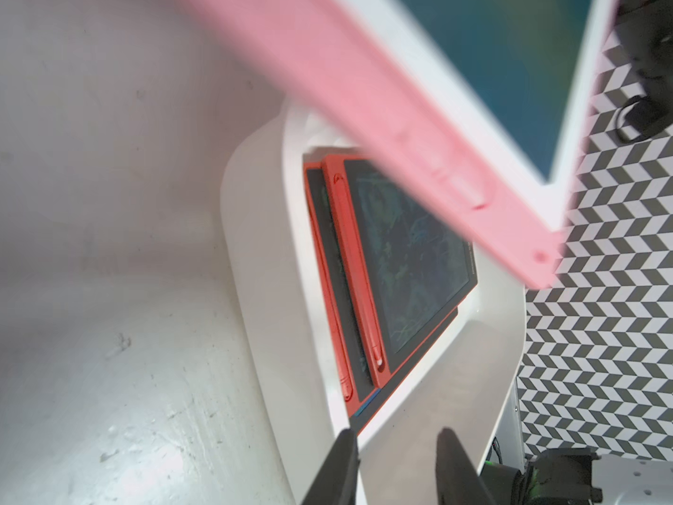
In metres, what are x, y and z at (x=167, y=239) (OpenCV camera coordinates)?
(-0.071, -0.004, 0.146)

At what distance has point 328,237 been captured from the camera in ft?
0.597

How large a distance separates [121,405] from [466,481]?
12.5cm

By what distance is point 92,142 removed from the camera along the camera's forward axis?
13.0 cm

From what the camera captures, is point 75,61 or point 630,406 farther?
point 630,406

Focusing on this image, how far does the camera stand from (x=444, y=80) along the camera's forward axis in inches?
2.40

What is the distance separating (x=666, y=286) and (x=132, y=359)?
0.657m

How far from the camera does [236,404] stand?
0.160m

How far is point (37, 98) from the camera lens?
120 mm

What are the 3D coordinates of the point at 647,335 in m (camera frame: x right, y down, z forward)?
(0.510, 0.126, 0.457)

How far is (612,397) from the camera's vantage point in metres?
0.510

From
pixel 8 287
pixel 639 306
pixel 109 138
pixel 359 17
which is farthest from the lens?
pixel 639 306

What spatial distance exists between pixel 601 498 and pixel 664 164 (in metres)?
0.426

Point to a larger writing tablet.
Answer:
[368, 93]

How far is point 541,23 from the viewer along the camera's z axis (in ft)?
0.255

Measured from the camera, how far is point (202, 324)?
6.03 inches

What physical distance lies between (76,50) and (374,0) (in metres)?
0.126

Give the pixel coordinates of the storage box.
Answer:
(255, 273)

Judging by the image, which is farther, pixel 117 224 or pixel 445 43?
pixel 117 224
